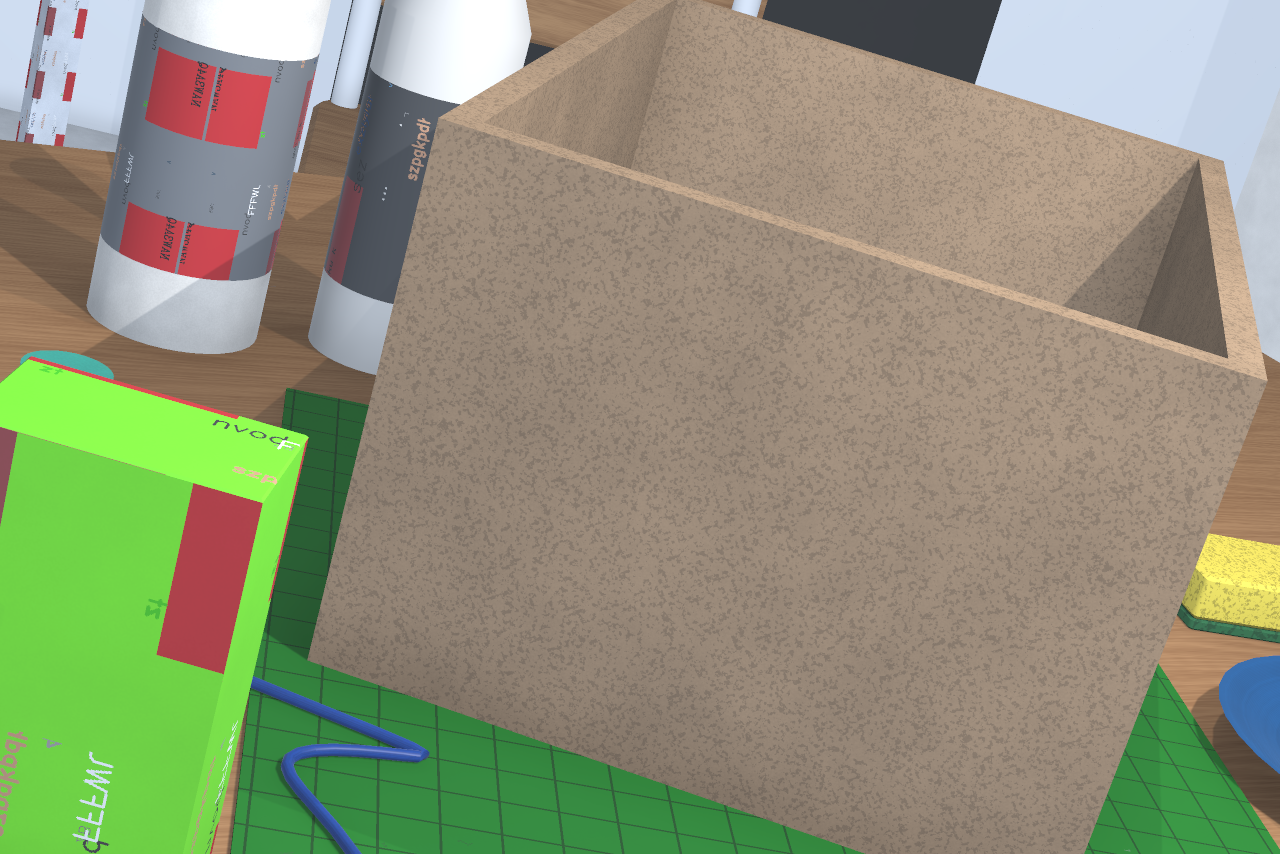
**closer to camera: the surface at x=1240, y=218 or the surface at x=833, y=698?
[a] the surface at x=833, y=698
[b] the surface at x=1240, y=218**
a

**What is the depth value of the surface at x=74, y=242?
[a] 1254 mm
[b] 2707 mm**
a

**Which one's nearer, the surface at x=487, y=168 or the surface at x=210, y=79?
[a] the surface at x=487, y=168
[b] the surface at x=210, y=79**
a

**What is the depth value of the surface at x=814, y=153?
[a] 1174 mm
[b] 2112 mm**
a

**At what distance from the camera does the surface at x=661, y=22 appear?
[a] 2516 mm
[b] 3739 mm
[c] 1693 mm
[d] 1139 mm**
d

**How far are the surface at x=1240, y=218 and the surface at x=487, y=168 from each other?
[a] 975 mm
[b] 1464 mm
[c] 3298 mm
[d] 2197 mm**
d

**If you stretched a string from the surface at x=210, y=79 straight to the surface at x=833, y=698, how long would it be?
[a] 708 mm
[b] 1086 mm
[c] 1666 mm
[d] 462 mm**
d

